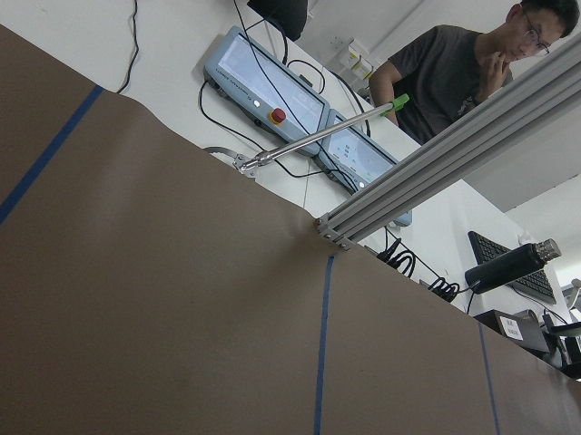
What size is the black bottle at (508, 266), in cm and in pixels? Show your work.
Actual size ≈ 22.6 cm
Opposite edges: (469, 284), (557, 246)
Size in pixels = √((557 − 469)² + (284 − 246)²) = 96 px
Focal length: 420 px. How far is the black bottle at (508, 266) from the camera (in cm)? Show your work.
Depth = focal length × actual size ÷ size in pixels = 420 × 22.6 ÷ 96 = 98.9 cm
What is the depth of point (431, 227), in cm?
115.1
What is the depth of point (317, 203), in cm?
88.2
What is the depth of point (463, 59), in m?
1.58
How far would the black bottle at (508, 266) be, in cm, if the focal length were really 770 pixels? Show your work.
Depth = focal length × actual size ÷ size in pixels = 770 × 22.6 ÷ 96 = 181.3 cm
